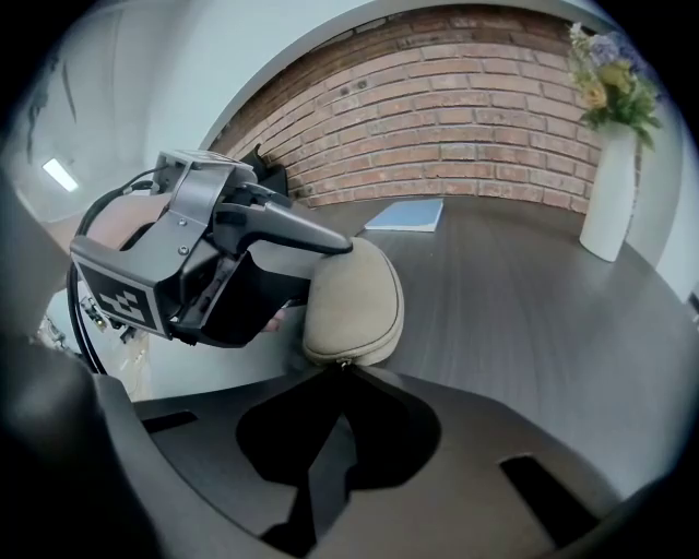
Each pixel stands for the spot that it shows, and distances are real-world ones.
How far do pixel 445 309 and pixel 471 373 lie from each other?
2.49 inches

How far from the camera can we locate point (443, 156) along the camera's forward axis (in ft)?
1.351

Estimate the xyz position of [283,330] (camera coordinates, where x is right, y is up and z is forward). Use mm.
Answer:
(-70, -50, 169)

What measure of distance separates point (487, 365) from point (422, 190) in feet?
1.987

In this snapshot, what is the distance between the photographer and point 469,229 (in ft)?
0.830

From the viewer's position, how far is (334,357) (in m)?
0.111

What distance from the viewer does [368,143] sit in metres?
0.491

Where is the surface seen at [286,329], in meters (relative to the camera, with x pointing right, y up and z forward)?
(-0.066, -0.049, 0.169)

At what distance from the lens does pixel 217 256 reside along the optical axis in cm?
7.7

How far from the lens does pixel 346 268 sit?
125mm

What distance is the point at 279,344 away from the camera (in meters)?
0.155

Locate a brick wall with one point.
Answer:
[460, 131]

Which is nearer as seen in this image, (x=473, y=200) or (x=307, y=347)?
(x=307, y=347)

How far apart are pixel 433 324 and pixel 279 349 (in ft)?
0.481

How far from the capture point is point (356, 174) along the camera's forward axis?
1.930 ft

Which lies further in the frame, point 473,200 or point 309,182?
point 309,182

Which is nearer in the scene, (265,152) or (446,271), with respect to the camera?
(446,271)

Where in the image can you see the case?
(355, 294)

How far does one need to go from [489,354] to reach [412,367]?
2.44 inches
